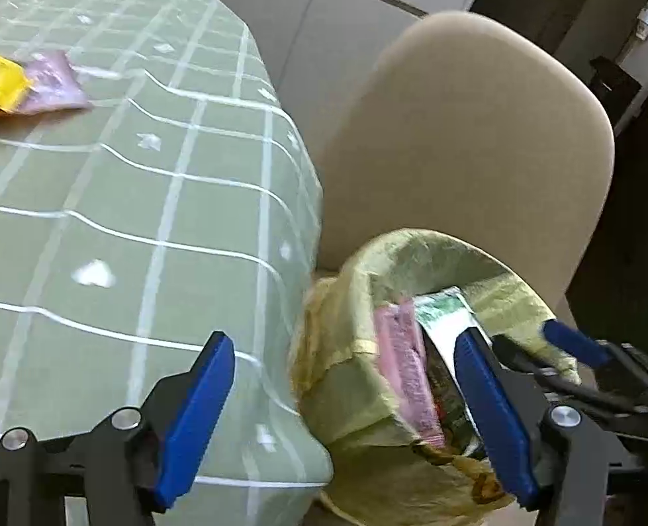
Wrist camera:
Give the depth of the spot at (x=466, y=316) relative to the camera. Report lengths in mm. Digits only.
330

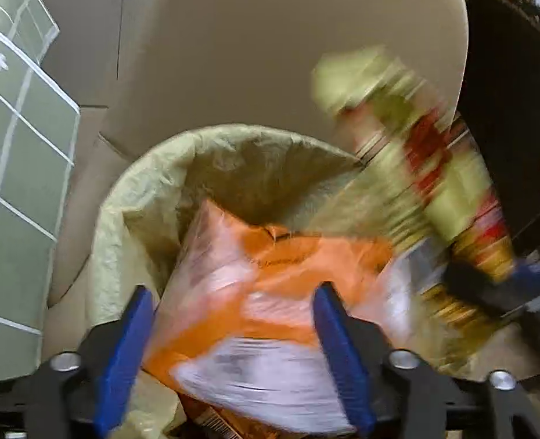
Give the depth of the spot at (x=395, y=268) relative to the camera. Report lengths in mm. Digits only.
149

